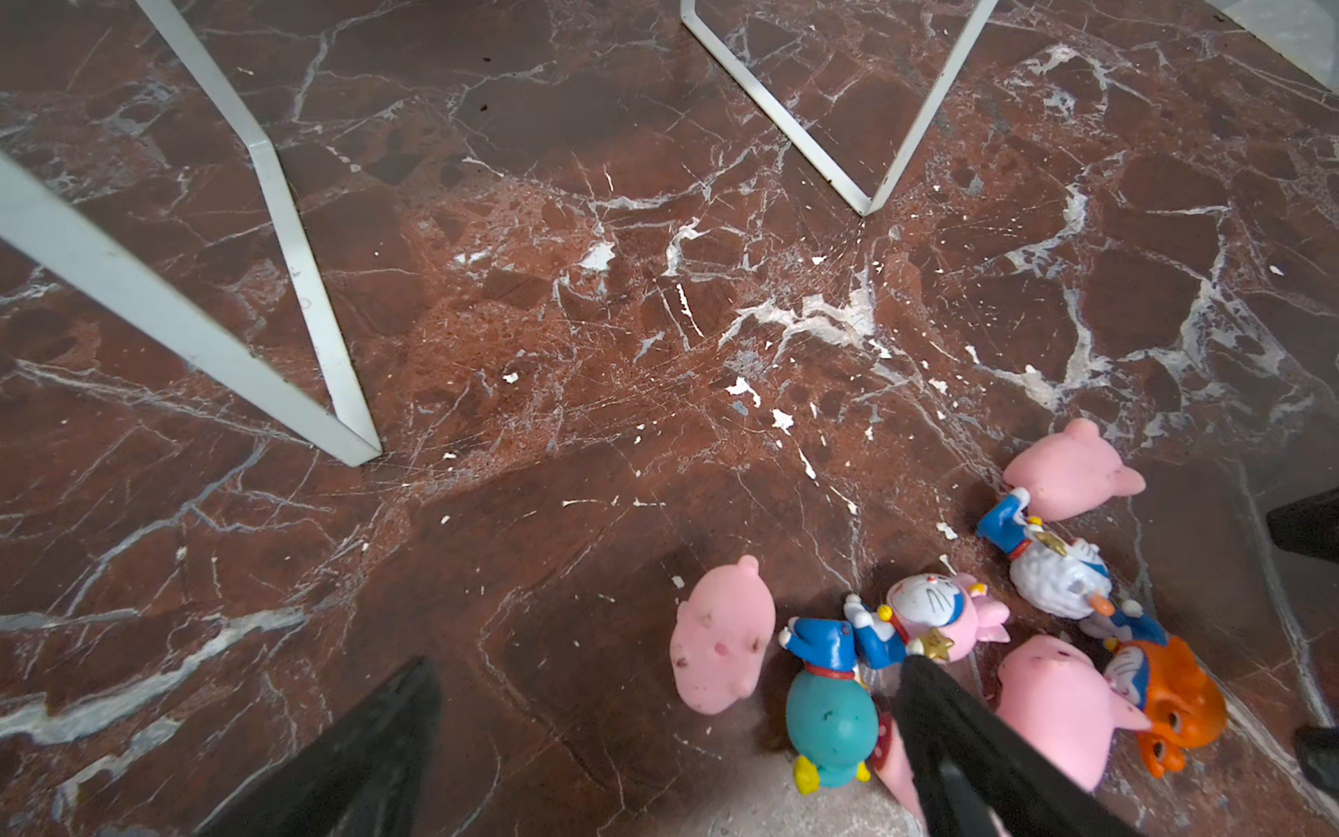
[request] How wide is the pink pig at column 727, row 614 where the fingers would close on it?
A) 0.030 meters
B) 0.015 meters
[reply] A) 0.030 meters
